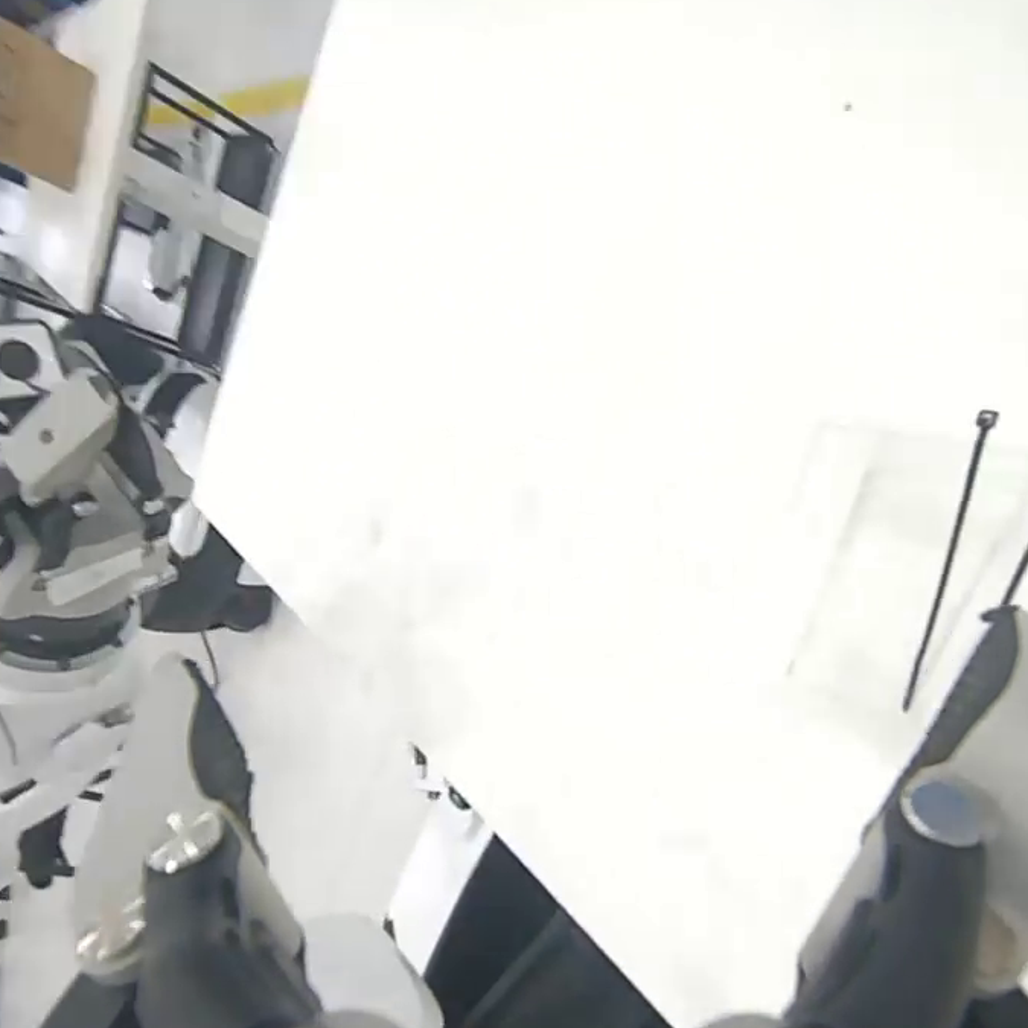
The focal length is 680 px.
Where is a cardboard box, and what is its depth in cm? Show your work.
Location: (31, 98)
Edge pixels: (0, 162), (51, 45)
Size in pixels = √((51 - 0)² + (162 - 45)²) = 128 px
Real size ≈ 23.5 cm
Distance = focal length · real size / size in pixels = 680 · 23.5 / 128 = 124.8 cm
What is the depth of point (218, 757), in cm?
9.7
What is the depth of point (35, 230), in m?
1.463
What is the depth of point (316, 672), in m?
1.858
